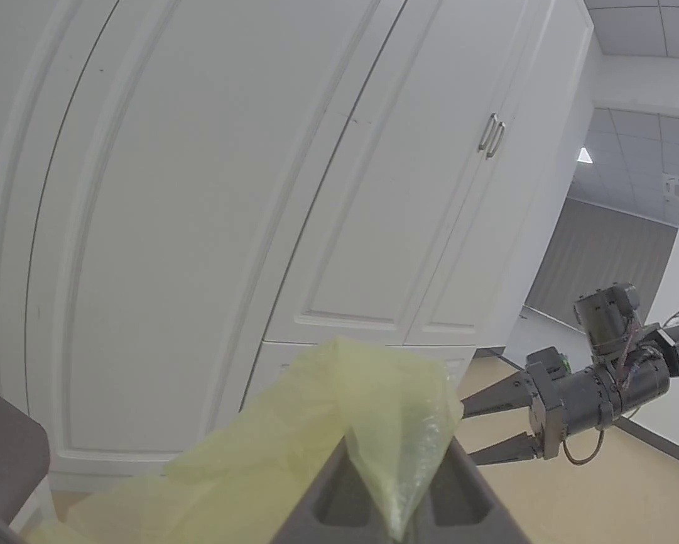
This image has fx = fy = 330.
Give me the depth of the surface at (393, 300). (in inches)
30.5 inches.
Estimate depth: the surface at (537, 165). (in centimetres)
90.1 centimetres.
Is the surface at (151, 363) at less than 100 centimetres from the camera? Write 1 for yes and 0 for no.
1
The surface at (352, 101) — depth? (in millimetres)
524 millimetres.
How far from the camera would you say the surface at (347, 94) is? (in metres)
0.514 metres.
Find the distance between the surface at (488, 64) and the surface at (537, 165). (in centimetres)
42.5 centimetres.
